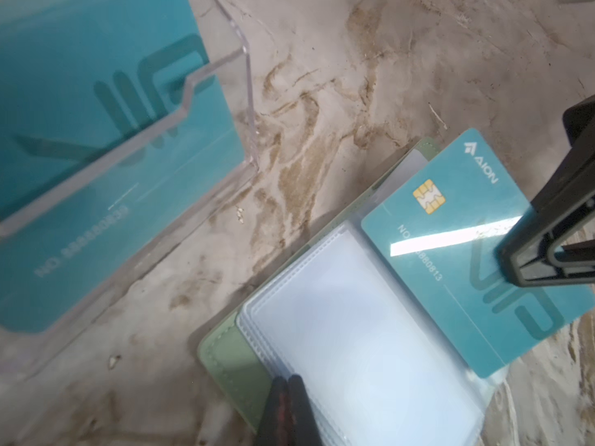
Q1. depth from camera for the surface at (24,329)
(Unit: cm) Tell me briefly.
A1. About 6.9cm.

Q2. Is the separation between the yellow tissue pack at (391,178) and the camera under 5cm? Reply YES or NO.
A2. I don't see the yellow tissue pack anywhere in the frame.

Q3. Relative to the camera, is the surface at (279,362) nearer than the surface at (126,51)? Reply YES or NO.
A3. NO.

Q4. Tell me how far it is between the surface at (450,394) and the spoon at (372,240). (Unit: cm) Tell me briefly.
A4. I can't spot any spoon.

